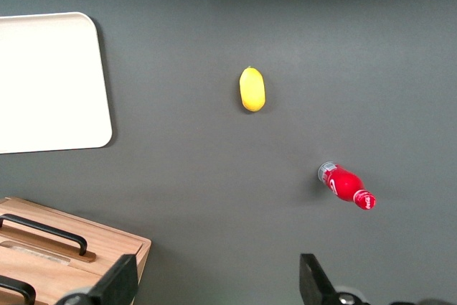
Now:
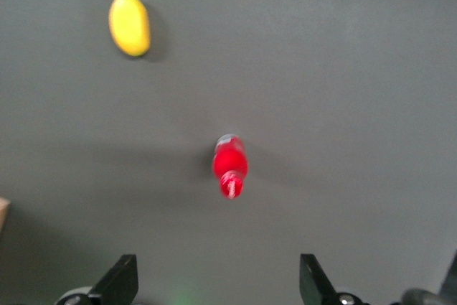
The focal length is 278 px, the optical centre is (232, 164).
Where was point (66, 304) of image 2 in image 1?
on the gripper
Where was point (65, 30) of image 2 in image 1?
[198, 99]
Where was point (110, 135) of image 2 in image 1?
[232, 174]
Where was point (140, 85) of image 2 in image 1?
[256, 132]
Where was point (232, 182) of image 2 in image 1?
[367, 198]
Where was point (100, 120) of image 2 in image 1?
[225, 164]
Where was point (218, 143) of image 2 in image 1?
[324, 170]
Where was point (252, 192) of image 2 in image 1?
[351, 207]
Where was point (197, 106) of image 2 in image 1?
[301, 143]
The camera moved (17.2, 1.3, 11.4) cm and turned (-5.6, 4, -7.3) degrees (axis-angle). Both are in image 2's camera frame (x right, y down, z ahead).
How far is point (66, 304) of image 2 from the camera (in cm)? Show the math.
Same point in image 1: it moves with the camera, so can't triangulate
Depth ≈ 9.6 cm
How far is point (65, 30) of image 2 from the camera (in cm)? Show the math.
Same point in image 1: (198, 99)
Lens distortion: small
Without the rotation = (198, 99) rotated by (5.6, -4, 7.3) degrees = (188, 64)
Shift in x = 188 − 65 = 123 px
Pixels from centre = 188 − 232 = -44 px
Depth = (focal length × move right − pixels from centre × move ahead) / shift = (278 × 17.2 − (-44) × 11.4) / 123 = (4781.6 − (-501.6)) / 123 = 5283.2 / 123 = 43.0 cm
